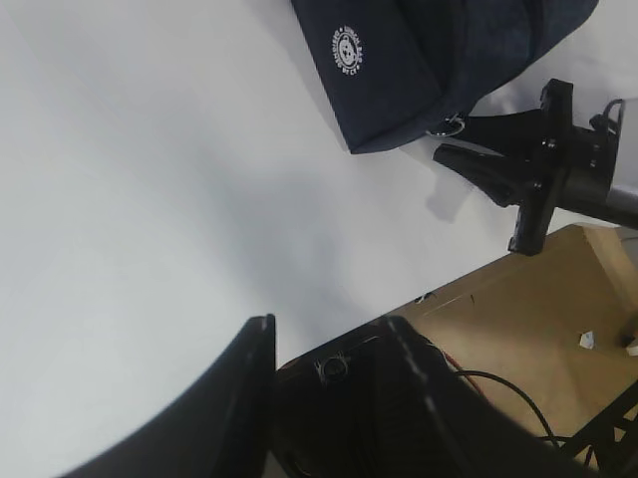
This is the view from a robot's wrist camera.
[INFO] measured fingertip distance to the small white round logo at pixel (346, 44): 307 millimeters
